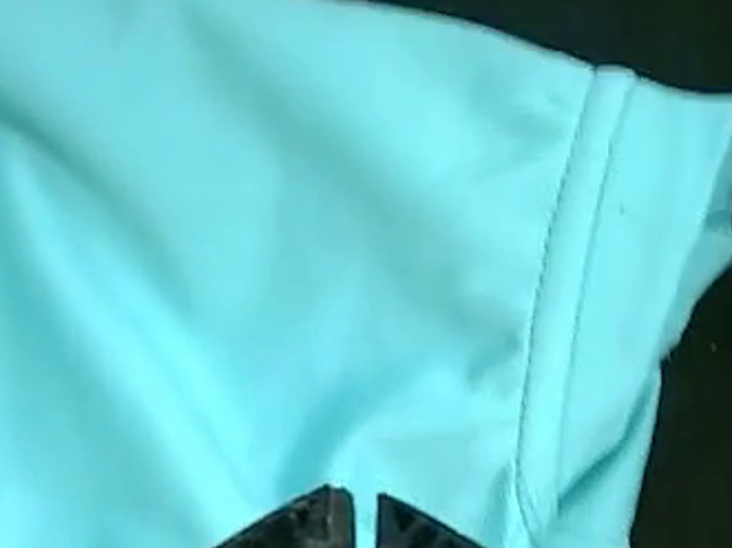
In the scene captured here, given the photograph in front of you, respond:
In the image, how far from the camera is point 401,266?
200mm

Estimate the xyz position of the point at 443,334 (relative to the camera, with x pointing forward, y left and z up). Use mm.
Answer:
(200, -15, -12)

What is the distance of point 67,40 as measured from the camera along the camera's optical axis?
0.646ft

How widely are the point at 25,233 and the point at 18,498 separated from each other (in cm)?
5.3

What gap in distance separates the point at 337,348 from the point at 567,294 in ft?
0.154

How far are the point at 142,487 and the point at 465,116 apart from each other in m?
0.098

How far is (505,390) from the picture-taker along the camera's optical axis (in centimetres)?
19.9

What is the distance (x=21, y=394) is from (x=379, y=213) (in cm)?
8.0

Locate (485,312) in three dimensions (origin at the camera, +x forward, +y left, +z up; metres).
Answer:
(0.199, -0.024, -0.008)

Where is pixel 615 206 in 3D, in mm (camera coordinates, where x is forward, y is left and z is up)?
(200, -50, 13)

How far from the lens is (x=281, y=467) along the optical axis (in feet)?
0.659

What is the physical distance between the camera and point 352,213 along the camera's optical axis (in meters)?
0.200

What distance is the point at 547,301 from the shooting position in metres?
0.198

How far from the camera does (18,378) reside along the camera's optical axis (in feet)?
0.658

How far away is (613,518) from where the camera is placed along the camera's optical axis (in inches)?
8.34

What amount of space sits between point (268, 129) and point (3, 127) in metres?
0.051

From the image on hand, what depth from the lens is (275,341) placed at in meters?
0.202

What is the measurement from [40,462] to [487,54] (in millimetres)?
122
